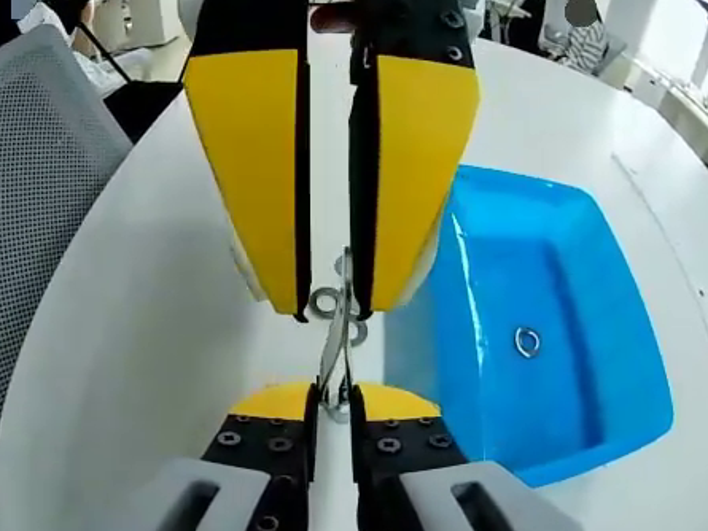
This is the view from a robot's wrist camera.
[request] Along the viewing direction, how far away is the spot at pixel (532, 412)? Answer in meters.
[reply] Approximately 0.151 meters.
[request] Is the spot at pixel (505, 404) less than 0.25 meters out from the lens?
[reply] yes
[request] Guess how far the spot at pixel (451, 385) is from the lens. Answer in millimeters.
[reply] 143 millimeters or so.
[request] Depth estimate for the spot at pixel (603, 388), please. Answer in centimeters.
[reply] The depth is 15.1 centimeters.
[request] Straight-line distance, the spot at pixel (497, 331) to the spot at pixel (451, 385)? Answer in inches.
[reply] Close to 2.2 inches.
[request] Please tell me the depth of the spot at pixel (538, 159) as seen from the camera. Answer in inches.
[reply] 12.0 inches from the camera.
